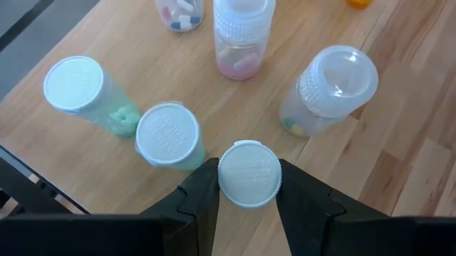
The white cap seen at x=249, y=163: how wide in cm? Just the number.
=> 2.4
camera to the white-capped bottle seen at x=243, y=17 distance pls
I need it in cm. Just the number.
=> 11.3
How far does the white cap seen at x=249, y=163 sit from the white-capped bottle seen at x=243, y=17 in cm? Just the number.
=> 7.2
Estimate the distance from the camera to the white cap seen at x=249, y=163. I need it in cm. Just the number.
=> 9.2
